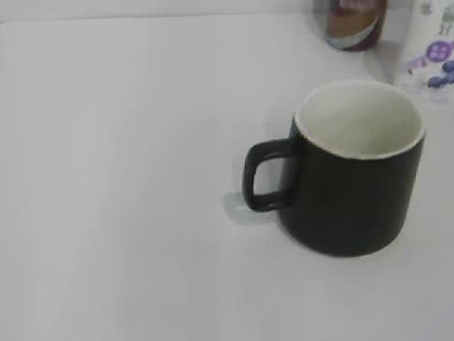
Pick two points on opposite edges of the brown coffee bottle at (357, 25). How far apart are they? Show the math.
Real size: about 5.2 cm
Edges: (327, 25), (382, 25)
Size in the image = 382 - 327 = 55 px
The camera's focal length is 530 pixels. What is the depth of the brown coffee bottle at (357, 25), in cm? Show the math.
Distance = focal length * real size / size in the image = 530 * 5.2 / 55 = 50.1 cm
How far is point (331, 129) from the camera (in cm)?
36.7
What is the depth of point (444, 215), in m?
0.386
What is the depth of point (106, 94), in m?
0.504
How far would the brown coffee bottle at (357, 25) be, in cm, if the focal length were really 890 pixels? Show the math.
Distance = focal length * real size / size in the image = 890 * 5.2 / 55 = 84.1 cm
